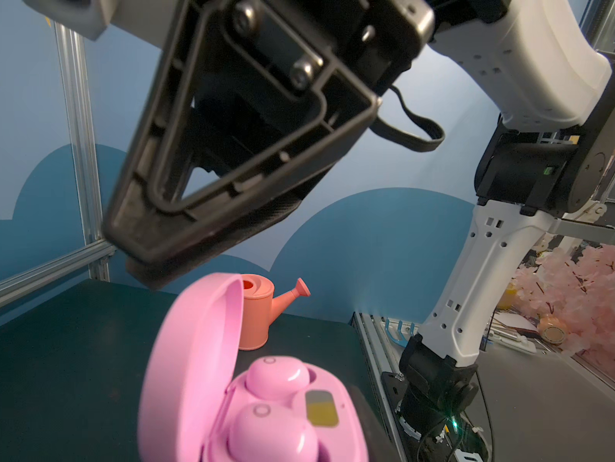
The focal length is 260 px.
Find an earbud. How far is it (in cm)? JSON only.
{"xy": [260, 426], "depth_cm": 6.9}
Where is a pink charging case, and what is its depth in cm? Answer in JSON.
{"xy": [281, 414], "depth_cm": 7.2}
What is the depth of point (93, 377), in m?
0.402
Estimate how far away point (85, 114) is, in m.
0.549
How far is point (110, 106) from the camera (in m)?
0.551
